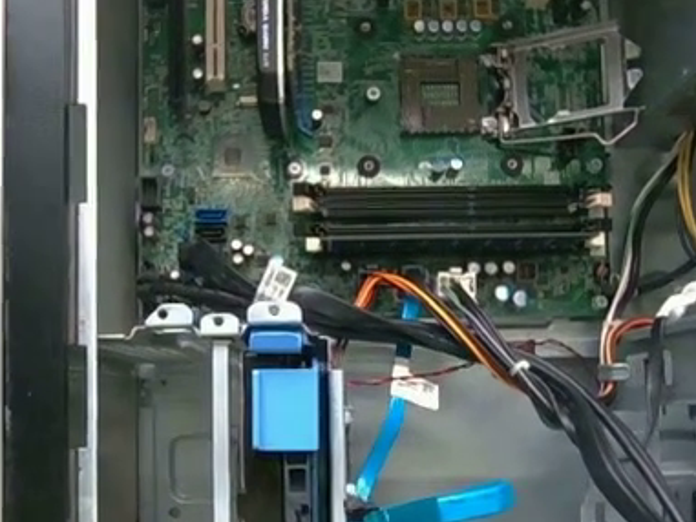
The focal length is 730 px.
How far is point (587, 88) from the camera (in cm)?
37.7
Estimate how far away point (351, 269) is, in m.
0.371
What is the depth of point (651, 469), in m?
0.280
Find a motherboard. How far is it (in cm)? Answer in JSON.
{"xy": [348, 125], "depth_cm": 38.0}
